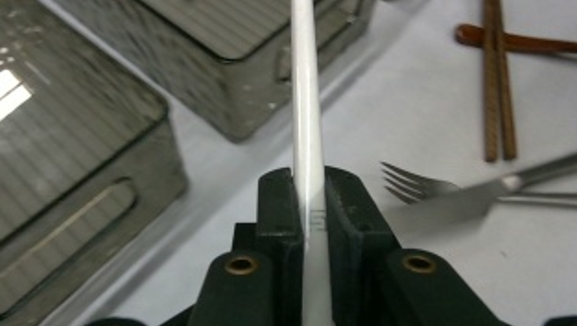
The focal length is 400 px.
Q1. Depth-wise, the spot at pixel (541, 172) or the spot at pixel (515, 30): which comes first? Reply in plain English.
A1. The spot at pixel (541, 172), I think.

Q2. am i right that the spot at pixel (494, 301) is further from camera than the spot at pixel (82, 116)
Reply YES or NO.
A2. NO.

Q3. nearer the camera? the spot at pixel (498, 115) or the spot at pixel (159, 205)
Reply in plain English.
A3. Closer: the spot at pixel (159, 205)

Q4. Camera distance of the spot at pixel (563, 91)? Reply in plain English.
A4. Around 29.7cm.

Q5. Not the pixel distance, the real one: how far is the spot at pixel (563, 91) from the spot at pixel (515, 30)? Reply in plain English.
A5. Just about 6.3cm.

